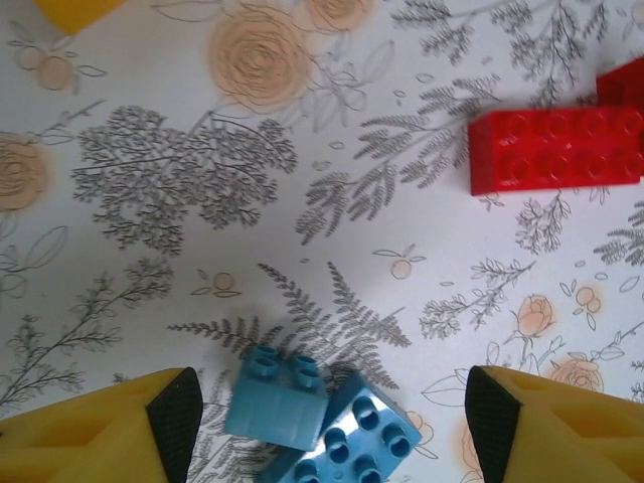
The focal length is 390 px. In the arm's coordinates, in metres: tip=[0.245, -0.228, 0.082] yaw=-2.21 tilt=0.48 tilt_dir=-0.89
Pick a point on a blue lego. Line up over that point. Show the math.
Blue lego: pixel (280, 399)
Where the gripper would land: (310, 328)
Error right in the picture ~ -0.012 m
Error up in the picture ~ -0.017 m
Picture right, in the arm's axes = (cos(yaw), sin(yaw)) = (cos(-2.21), sin(-2.21)) = (-0.597, -0.803)
Picture up, in the arm's axes = (-sin(yaw), cos(yaw)) = (0.803, -0.597)
Move = error right * picture right + error up * picture up = -0.012 * (-0.597, -0.803) + (-0.017) * (0.803, -0.597) = (-0.006, 0.020) m
Target = tip + move = (0.245, -0.228) + (-0.006, 0.020) = (0.239, -0.208) m
Length of the move = sqrt((-0.006)**2 + 0.020**2) = 0.021 m
Lined up already (within 0.02 m)? 0.021 >= 0.02, so no
